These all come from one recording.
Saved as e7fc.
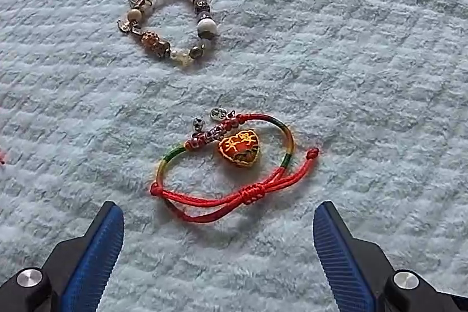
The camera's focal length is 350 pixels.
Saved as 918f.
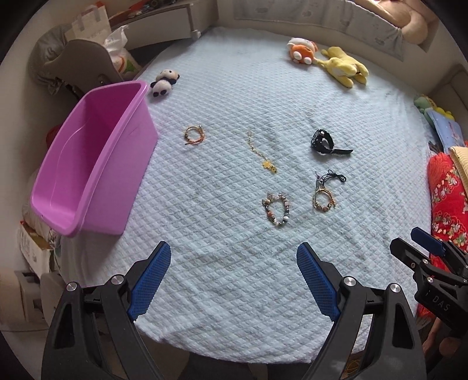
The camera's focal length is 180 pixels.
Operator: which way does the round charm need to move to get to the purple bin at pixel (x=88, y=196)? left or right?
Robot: left
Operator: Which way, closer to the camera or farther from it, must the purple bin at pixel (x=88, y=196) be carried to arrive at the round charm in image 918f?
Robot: farther
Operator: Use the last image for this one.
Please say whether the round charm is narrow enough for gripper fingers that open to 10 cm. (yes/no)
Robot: yes
